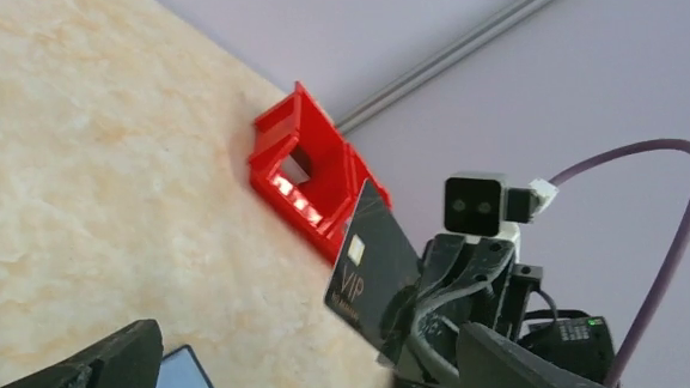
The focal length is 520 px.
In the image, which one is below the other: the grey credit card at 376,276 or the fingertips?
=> the fingertips
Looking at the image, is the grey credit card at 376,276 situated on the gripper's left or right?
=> right
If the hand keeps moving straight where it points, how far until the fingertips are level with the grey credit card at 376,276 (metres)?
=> 0.060 m
